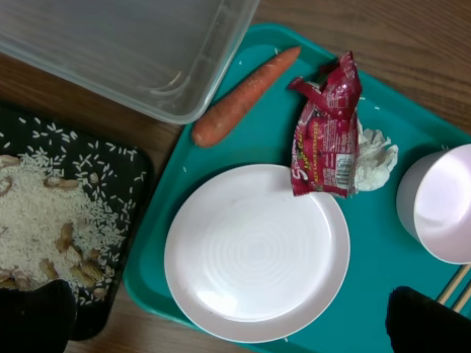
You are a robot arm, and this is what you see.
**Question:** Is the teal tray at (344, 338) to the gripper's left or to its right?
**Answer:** Right.

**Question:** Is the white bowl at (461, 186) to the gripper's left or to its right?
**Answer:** Right.

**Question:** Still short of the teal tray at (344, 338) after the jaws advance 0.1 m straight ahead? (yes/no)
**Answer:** Yes.

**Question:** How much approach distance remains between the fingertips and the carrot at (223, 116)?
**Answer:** Approx. 217 mm.

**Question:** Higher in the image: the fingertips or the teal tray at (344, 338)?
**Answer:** The fingertips.

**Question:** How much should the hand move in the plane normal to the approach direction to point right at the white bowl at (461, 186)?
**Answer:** Right: 256 mm / down: 91 mm.

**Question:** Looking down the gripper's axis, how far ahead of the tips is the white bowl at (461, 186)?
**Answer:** Approx. 254 mm.

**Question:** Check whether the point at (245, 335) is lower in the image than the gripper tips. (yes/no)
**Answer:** Yes.

